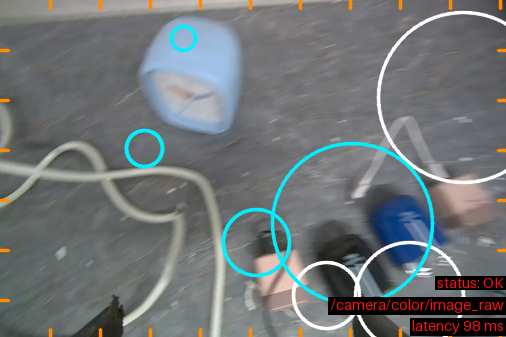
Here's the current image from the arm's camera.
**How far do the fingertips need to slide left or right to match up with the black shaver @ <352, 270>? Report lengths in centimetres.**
right by 10.2

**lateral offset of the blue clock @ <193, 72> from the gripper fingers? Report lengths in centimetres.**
left by 3.9

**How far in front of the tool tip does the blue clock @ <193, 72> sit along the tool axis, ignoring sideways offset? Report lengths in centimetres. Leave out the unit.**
16.8

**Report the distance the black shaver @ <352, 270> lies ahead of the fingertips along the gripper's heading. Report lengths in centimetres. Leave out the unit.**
9.3

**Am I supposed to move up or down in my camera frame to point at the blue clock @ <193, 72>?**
up

